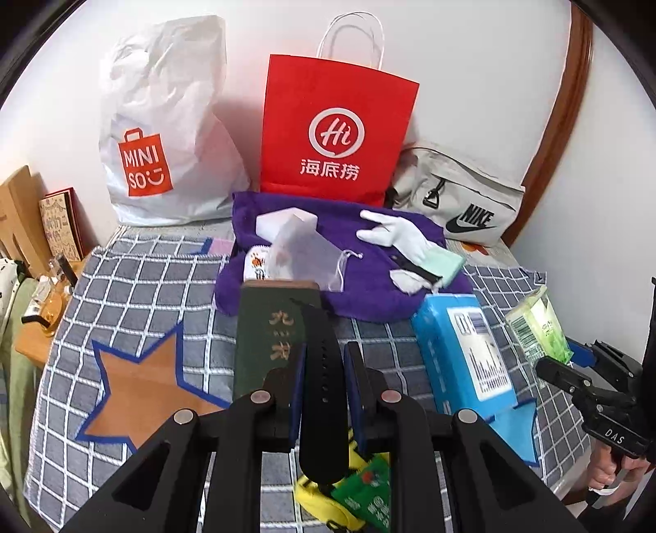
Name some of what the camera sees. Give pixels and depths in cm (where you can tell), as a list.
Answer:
- dark green tin (266, 340): 20.3 cm
- purple towel (361, 294): 29.0 cm
- mesh pouch (307, 258)
- white plastic bag (164, 123): 21.3 cm
- white glove (393, 233): 38.1 cm
- red paper bag (335, 135): 34.0 cm

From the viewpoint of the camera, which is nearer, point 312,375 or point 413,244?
point 312,375

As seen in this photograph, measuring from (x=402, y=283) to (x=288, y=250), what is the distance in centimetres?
15.7

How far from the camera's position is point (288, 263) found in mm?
316

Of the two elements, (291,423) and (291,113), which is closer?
(291,423)

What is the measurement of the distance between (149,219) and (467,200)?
0.581 metres

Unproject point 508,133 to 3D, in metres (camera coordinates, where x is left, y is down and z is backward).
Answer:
(-0.478, -0.392, -0.433)

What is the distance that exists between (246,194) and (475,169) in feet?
1.421

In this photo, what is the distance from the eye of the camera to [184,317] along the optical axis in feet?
0.867

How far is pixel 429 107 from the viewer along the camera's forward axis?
1.315 ft

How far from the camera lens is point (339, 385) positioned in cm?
10.6

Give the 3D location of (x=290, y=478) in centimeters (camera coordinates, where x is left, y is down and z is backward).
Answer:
(3.0, 17.3, -17.6)

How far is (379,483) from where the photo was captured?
16.6 cm

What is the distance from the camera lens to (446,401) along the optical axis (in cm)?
22.9

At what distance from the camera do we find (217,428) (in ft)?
0.227

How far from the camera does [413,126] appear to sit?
1.430 feet

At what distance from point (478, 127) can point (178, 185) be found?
0.633 m

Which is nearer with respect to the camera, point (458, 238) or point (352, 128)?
point (352, 128)
